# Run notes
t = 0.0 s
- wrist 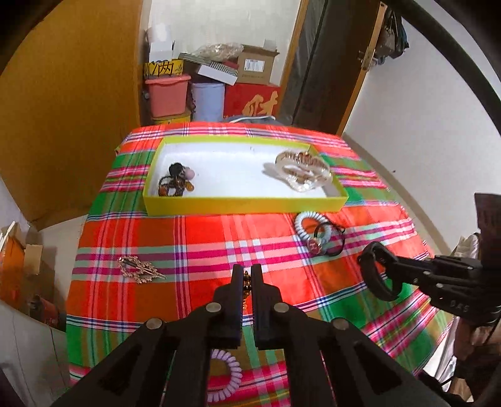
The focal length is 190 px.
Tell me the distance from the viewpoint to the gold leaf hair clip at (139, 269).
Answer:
It's about 17.4 centimetres away.
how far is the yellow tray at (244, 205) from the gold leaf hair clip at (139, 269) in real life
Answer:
I get 14.3 centimetres.
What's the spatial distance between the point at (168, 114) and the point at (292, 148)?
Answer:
That's roughly 77.7 centimetres.
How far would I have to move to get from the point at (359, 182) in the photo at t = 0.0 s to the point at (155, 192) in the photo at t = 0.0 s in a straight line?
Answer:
Straight line: 38.9 centimetres.
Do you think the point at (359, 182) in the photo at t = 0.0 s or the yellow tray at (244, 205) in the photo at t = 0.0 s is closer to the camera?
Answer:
It's the yellow tray at (244, 205) in the photo at t = 0.0 s.
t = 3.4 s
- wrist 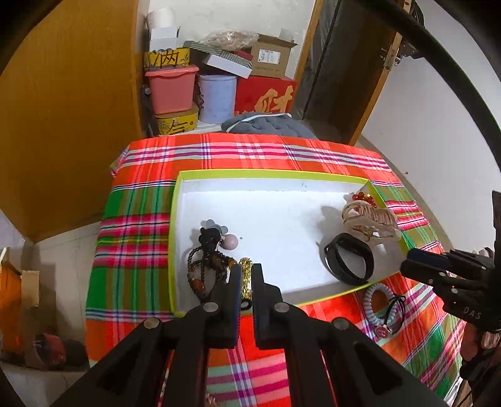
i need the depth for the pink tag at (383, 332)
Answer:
That's 14.2 centimetres.
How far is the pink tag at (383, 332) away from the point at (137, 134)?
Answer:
I'd say 73.3 centimetres.
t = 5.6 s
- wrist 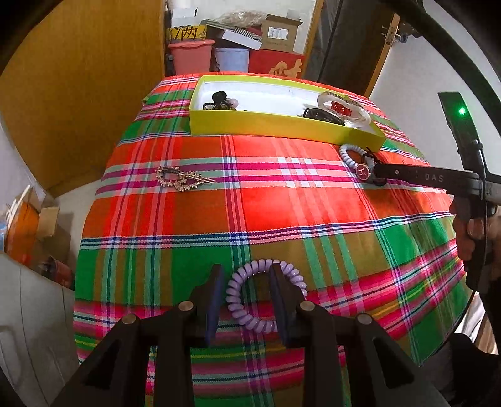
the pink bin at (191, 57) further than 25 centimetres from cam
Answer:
Yes
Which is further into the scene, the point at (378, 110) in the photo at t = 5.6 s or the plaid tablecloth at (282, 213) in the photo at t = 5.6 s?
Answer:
the point at (378, 110) in the photo at t = 5.6 s
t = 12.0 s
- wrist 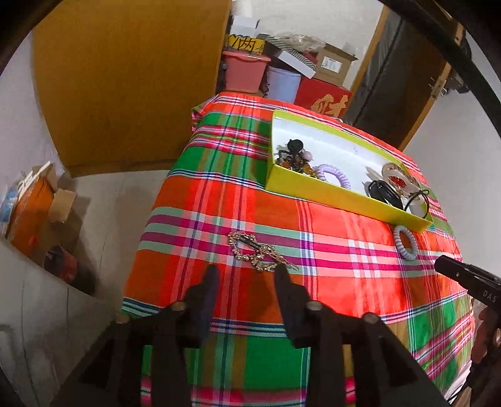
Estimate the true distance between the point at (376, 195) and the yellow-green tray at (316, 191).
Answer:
Best guess: 10.8 centimetres.
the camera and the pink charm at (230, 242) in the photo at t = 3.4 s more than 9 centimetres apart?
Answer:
Yes
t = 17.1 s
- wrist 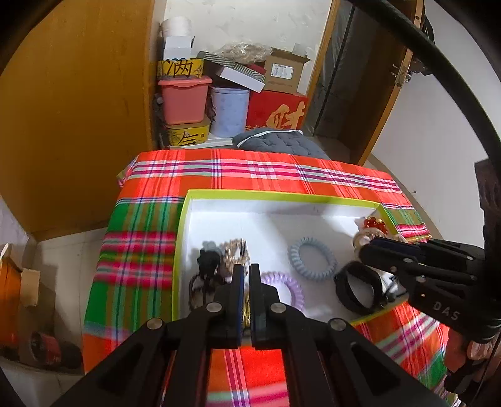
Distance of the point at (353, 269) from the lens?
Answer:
Looks like 18.5 centimetres.
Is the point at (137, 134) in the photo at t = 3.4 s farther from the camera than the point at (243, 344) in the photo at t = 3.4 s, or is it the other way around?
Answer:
That's the point at (137, 134) in the photo at t = 3.4 s.
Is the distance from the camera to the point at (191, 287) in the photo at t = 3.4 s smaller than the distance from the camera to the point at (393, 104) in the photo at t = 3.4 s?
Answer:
Yes
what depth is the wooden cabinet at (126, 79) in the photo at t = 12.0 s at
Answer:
The depth is 43.0 centimetres.
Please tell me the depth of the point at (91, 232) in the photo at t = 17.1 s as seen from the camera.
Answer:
That's 68.0 centimetres.
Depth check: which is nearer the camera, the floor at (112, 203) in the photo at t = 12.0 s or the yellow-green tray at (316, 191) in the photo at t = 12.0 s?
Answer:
The yellow-green tray, I think.
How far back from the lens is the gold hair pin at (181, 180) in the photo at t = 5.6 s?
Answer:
The depth is 16.6 centimetres.
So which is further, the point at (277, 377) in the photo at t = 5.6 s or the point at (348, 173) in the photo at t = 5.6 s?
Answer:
The point at (348, 173) in the photo at t = 5.6 s.
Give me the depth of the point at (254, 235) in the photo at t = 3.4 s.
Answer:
The point at (254, 235) in the photo at t = 3.4 s sits about 20.4 centimetres away.
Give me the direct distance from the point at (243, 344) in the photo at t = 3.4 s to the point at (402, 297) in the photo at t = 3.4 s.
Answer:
Around 21.4 centimetres.
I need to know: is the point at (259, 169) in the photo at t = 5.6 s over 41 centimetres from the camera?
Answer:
No
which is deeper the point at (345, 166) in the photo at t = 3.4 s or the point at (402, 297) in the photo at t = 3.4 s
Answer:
The point at (345, 166) in the photo at t = 3.4 s is farther.
